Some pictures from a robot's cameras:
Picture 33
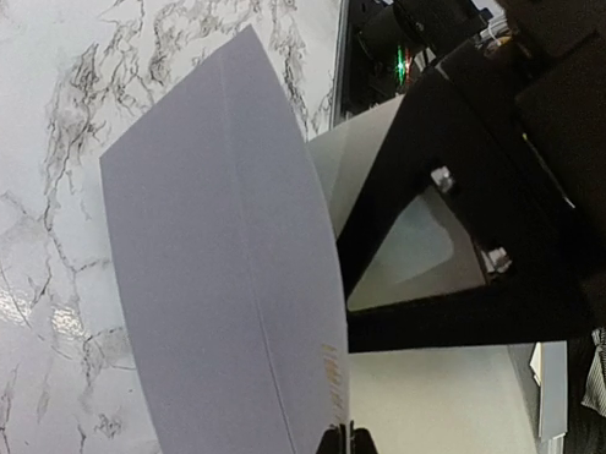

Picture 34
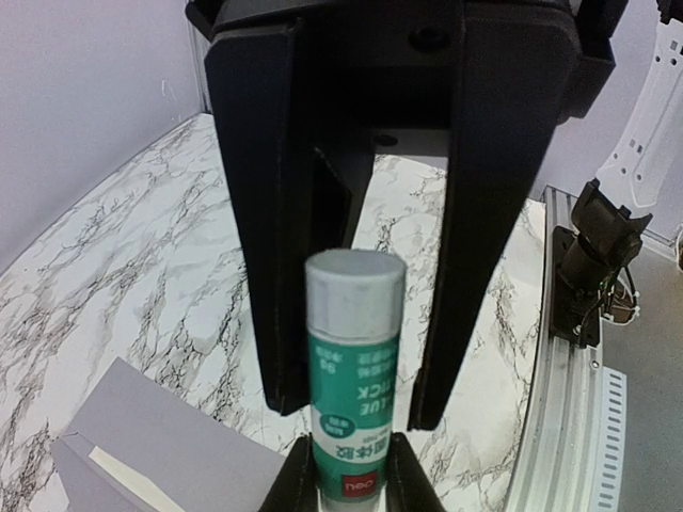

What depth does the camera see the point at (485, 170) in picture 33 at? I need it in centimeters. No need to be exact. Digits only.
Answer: 7
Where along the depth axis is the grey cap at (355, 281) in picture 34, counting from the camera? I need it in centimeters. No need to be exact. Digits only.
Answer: 6
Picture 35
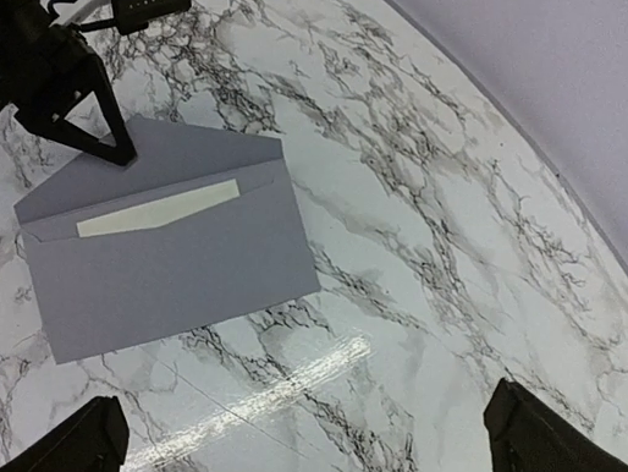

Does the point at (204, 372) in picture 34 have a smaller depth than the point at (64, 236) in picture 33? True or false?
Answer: false
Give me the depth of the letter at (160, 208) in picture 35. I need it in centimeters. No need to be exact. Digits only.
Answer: 31
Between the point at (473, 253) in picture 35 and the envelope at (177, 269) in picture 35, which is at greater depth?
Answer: point at (473, 253) in picture 35
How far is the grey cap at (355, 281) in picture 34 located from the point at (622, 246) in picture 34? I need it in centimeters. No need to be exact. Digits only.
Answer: 37
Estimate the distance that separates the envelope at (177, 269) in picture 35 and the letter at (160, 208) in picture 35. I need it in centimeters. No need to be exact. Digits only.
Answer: 5
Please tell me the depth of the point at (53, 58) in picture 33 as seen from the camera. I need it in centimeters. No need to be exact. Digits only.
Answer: 23
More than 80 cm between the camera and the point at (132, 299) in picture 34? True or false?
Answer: false
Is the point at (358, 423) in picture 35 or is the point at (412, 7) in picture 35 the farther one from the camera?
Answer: point at (412, 7) in picture 35
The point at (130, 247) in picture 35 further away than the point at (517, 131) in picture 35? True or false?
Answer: false
